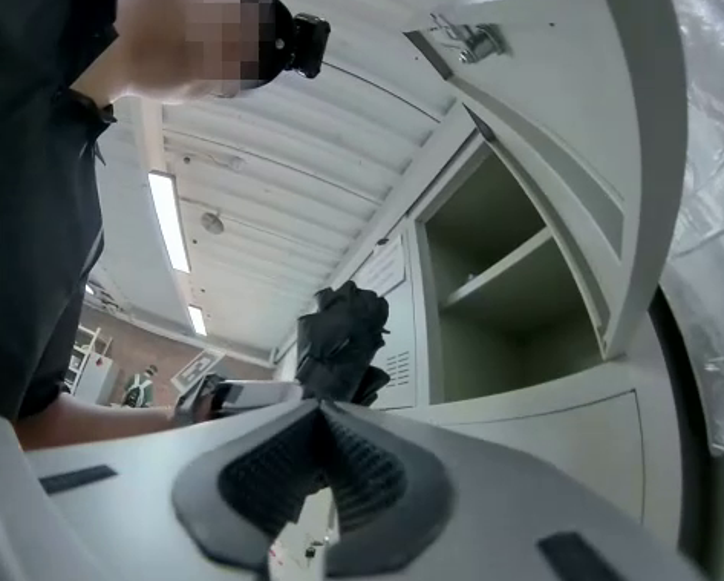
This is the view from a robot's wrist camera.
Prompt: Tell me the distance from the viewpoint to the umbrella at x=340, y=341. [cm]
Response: Roughly 23.2 centimetres from the viewpoint.

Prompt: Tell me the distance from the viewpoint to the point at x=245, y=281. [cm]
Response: Roughly 266.5 centimetres from the viewpoint.

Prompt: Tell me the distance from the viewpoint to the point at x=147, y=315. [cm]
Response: Roughly 330.4 centimetres from the viewpoint.

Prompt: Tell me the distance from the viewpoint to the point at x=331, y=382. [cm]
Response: Roughly 21.2 centimetres from the viewpoint.

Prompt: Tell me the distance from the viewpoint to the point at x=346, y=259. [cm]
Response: Roughly 216.9 centimetres from the viewpoint.

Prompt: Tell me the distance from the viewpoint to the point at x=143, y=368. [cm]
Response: Roughly 305.3 centimetres from the viewpoint.

